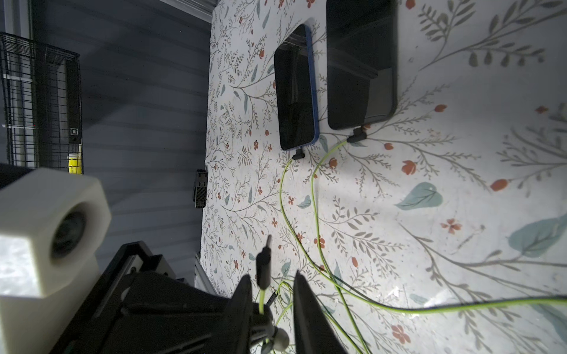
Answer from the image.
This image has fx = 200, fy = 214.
Query: The blue-rimmed phone at (295,91) — how long is it?
Result: 14.8 cm, roughly.
Query: Find the distance between the blue-rimmed phone at (295,91) and the camera.
Result: The depth is 27.0 cm.
Query: How far is the blue-rimmed phone at (295,91) to the black phone at (360,67)?
Result: I'd say 9.3 cm.
